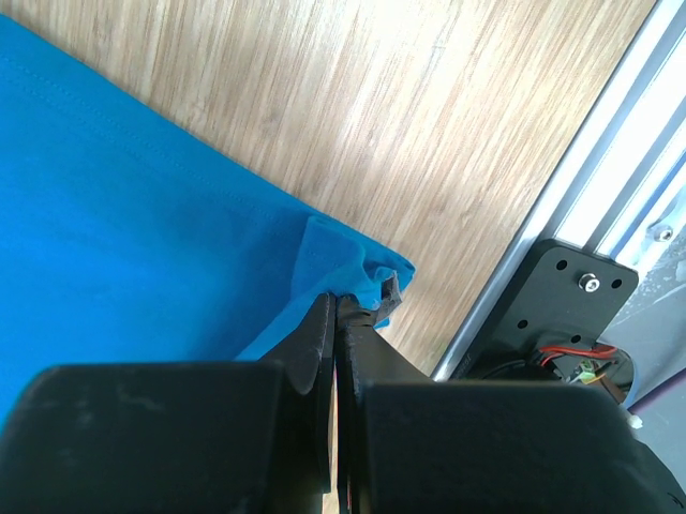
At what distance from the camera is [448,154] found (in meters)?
0.197

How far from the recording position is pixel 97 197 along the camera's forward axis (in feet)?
0.604

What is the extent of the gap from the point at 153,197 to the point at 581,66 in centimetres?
20.1

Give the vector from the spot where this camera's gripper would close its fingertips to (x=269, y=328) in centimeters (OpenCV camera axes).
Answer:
(-3.7, 2.0, 7.2)

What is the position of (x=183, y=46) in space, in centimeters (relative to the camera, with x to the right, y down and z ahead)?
(-6.3, -8.2, 16.3)

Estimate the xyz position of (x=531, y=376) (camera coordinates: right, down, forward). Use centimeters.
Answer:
(10.4, 6.7, 23.2)

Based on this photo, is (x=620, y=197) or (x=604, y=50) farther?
(x=620, y=197)

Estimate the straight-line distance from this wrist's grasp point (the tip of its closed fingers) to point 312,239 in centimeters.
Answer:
5.5

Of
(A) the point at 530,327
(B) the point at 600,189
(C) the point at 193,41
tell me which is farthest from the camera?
(A) the point at 530,327

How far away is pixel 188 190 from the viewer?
18.7 cm

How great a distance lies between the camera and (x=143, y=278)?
0.670 feet

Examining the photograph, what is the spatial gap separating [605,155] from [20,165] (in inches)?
10.53

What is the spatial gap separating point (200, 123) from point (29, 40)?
65 millimetres

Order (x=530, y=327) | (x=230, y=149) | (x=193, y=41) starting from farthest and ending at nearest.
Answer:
(x=530, y=327), (x=230, y=149), (x=193, y=41)

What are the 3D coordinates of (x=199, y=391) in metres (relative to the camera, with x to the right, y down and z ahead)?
(-0.012, 0.011, 0.033)

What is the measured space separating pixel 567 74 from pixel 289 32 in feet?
0.407

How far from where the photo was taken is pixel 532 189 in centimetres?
21.1

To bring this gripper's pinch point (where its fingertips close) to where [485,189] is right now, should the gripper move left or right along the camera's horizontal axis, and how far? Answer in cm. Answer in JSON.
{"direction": "right", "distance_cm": 7.2}

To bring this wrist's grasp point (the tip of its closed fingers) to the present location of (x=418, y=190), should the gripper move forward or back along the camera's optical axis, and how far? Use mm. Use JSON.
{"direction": "forward", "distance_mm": 53}

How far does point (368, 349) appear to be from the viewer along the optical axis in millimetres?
96

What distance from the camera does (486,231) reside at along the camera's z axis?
0.717ft

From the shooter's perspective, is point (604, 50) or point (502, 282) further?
point (502, 282)

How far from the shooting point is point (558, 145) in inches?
7.95

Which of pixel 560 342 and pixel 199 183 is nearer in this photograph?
pixel 199 183

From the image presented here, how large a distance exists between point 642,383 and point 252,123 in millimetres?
301

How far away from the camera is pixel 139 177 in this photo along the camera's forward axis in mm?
182

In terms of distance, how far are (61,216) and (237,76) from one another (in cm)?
10.1
